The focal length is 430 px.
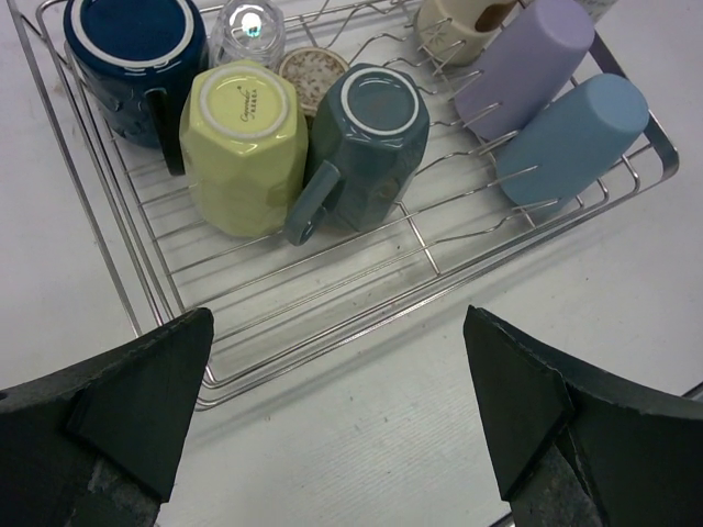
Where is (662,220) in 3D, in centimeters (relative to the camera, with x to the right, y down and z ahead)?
(33.0, -5.1, 45.8)

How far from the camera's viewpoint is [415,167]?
278 millimetres

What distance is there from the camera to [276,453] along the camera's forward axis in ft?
1.04

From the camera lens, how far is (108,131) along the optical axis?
35.6 centimetres

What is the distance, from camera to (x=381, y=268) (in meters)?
0.37

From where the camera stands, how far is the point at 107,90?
0.27 metres

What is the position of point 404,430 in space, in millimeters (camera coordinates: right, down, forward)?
(37, 130, 340)

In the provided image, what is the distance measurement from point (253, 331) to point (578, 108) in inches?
11.57

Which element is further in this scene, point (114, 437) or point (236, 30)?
point (236, 30)

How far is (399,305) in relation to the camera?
369 millimetres

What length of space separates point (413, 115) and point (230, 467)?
0.27 meters

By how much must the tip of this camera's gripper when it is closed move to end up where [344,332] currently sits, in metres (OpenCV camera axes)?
(-0.003, 0.029, 0.204)

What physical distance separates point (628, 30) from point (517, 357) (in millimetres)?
619

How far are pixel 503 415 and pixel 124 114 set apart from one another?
0.996ft

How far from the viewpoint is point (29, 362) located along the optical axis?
29.9 centimetres

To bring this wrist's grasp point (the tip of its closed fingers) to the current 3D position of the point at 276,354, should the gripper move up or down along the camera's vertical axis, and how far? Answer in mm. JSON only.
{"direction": "down", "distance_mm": 44}

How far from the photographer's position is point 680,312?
16.88 inches

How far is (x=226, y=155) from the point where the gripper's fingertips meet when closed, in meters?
0.14

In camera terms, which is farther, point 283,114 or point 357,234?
point 357,234

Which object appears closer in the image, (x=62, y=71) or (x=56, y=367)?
(x=56, y=367)

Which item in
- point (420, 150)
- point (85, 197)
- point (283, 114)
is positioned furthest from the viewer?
point (85, 197)

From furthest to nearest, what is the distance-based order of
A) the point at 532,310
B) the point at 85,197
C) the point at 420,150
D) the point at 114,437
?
the point at 532,310, the point at 85,197, the point at 420,150, the point at 114,437

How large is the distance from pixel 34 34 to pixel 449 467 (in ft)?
1.67

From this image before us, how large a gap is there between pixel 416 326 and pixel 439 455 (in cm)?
10.4

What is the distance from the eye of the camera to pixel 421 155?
27.2cm

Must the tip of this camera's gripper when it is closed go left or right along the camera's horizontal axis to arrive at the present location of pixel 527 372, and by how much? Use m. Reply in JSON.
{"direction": "right", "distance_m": 0.047}

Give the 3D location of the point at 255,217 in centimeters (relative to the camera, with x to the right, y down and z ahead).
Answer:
(-7.2, -3.4, 30.0)
